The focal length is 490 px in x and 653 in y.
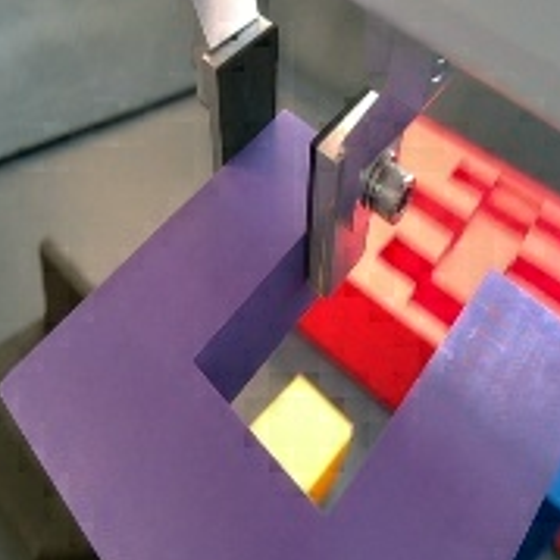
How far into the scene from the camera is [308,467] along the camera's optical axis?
23.5 centimetres

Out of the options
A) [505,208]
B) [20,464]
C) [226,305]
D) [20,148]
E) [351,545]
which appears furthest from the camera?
[505,208]

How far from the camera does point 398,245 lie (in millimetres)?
355

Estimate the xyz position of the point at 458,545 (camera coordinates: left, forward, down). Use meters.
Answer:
(-0.049, 0.133, 0.055)

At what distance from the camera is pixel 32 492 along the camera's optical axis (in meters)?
0.21

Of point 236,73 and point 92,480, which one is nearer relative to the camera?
point 92,480

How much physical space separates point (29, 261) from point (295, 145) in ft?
0.75

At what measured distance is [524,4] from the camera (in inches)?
3.54

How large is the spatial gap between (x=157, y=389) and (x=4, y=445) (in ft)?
0.41

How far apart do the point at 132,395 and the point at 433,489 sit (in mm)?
95

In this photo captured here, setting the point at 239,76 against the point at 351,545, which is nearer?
the point at 351,545

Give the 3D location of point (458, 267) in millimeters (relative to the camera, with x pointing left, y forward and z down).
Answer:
(-129, 360, -6)

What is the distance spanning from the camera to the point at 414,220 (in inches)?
14.60

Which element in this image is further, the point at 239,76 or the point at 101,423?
the point at 239,76

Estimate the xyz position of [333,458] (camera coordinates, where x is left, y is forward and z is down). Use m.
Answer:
(-0.027, 0.243, 0.067)

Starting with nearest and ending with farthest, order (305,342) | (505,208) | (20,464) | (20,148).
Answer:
1. (20,464)
2. (305,342)
3. (20,148)
4. (505,208)

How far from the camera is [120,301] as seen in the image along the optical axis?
174 millimetres

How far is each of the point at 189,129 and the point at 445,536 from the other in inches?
17.00

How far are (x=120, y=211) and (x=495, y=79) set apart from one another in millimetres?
344

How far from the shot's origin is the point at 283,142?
211 millimetres

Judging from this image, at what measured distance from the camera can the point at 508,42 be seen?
3.72 inches

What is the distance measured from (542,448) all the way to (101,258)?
0.992ft

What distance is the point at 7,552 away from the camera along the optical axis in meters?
0.22
